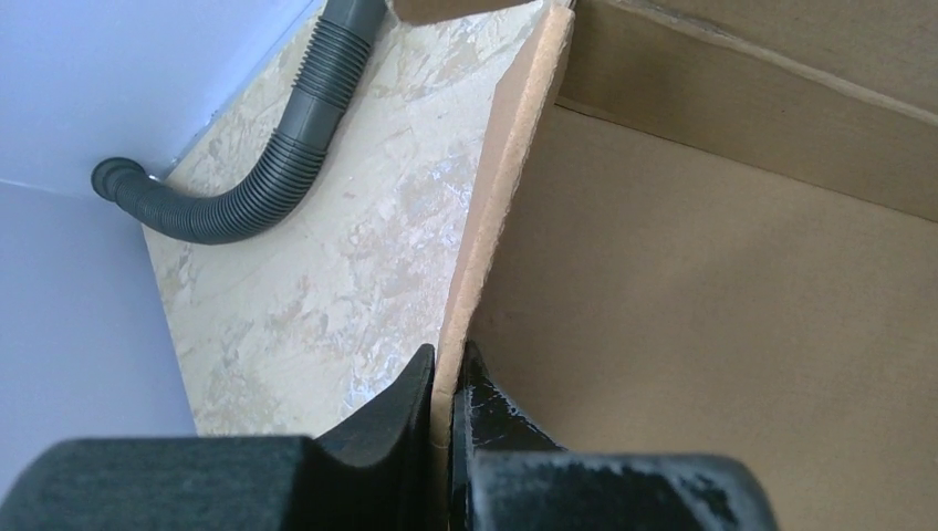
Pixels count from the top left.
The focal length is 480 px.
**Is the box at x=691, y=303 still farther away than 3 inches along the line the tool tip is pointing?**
no

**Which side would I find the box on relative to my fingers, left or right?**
right

